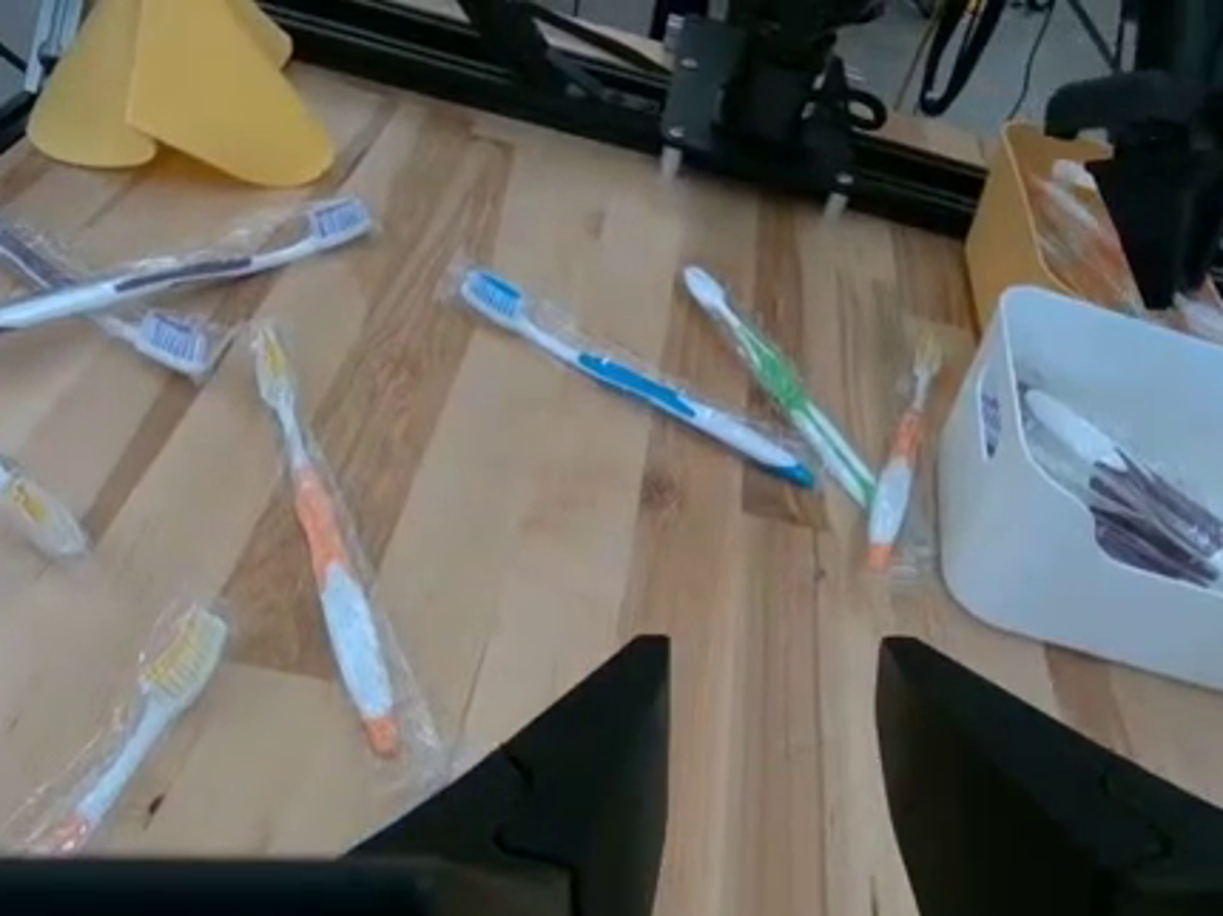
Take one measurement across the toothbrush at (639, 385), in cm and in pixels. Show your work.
True size: about 18.6 cm
Endpoints: (464, 280), (806, 485)
Size in pixels = sqrt((806 - 464)^2 + (485 - 280)^2) = 399 px
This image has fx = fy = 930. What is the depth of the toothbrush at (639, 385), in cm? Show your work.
Distance = focal length * true size / size in pixels = 930 * 18.6 / 399 = 43.4 cm
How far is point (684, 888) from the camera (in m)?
0.279
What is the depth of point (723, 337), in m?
0.471
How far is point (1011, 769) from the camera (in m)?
0.072
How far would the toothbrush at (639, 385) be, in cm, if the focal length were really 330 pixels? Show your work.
Distance = focal length * true size / size in pixels = 330 * 18.6 / 399 = 15.4 cm
